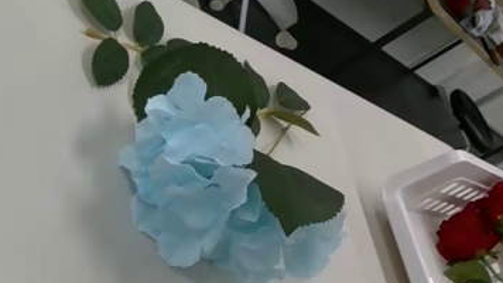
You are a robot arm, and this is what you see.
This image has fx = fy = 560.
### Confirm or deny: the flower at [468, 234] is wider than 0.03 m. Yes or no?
yes

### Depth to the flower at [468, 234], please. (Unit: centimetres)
71.1 cm

